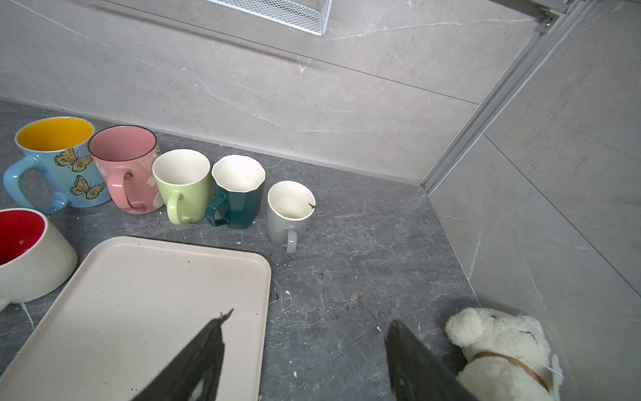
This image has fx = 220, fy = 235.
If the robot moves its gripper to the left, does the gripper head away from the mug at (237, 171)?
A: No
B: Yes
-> A
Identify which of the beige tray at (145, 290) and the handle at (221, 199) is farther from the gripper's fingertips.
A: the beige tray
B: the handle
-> A
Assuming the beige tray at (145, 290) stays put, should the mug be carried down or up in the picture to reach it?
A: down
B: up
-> A
